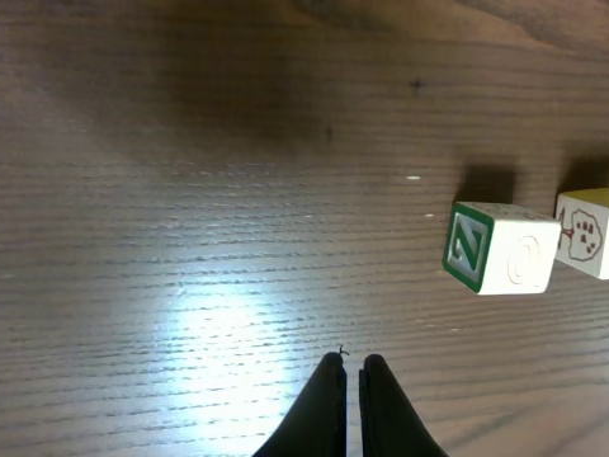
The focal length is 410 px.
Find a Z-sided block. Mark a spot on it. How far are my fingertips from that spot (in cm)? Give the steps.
Where the fingertips would meet: at (349, 375), depth ≈ 9.5 cm
Z-sided block: at (504, 236), depth ≈ 14.8 cm
Ahead = object depth - fingertip depth = 14.8 - 9.5 = 5.3 cm
Right of the fingertips ≈ 5.5 cm
Down from the fingertips ≈ -3.1 cm
Distance = √(ahead² + right² + down²) = √(5.3² + 5.5² + (-3.1)²) = 8.2 cm
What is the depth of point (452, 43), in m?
0.155
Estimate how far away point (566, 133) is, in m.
0.180
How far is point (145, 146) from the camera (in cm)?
13.4
